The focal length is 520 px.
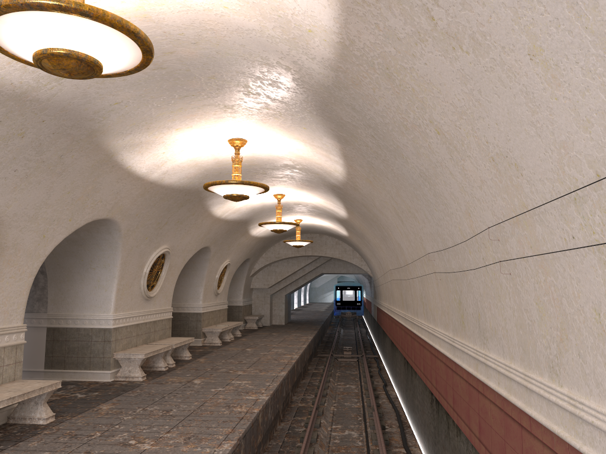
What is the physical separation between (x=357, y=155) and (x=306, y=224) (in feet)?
40.9

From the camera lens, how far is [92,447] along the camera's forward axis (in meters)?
5.74

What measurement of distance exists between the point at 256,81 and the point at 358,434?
25.0 ft

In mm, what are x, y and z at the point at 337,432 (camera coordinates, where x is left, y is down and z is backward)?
(-684, 4137, -10557)

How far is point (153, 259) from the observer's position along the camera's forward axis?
11.1 metres

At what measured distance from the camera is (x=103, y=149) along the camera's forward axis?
22.5ft

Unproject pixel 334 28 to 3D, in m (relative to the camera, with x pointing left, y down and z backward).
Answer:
(-0.22, -1.37, -3.60)

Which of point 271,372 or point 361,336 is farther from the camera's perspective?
point 361,336

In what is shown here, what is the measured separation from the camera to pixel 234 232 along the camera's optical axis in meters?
15.7

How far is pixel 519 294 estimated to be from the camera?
132 inches

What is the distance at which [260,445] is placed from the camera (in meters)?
8.51

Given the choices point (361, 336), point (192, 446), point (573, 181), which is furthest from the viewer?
point (361, 336)

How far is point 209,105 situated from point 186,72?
101 cm

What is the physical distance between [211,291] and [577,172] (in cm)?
1532

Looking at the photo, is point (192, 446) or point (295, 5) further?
point (192, 446)

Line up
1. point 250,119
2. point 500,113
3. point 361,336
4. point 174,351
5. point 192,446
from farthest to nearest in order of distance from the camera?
point 361,336 → point 174,351 → point 250,119 → point 192,446 → point 500,113

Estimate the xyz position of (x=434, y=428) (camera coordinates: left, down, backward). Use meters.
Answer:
(-1.96, 3.01, -7.82)

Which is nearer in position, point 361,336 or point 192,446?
point 192,446

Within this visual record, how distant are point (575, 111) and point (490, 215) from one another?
5.10 ft

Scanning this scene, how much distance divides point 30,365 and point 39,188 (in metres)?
4.93

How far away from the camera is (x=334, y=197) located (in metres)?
11.2

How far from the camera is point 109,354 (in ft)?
32.1

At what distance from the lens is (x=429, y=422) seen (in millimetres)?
8341
